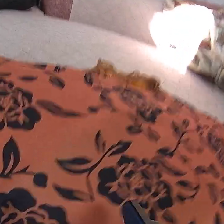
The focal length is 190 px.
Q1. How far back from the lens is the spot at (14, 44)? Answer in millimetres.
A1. 301 millimetres

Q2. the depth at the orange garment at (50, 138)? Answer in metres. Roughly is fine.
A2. 0.15 metres

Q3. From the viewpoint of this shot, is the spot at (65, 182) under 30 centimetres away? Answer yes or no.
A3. yes

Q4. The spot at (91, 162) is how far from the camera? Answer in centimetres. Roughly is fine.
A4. 15 centimetres

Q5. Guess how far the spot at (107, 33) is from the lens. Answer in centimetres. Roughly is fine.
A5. 55 centimetres

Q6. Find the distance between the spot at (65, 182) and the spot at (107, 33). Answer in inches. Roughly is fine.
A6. 20 inches

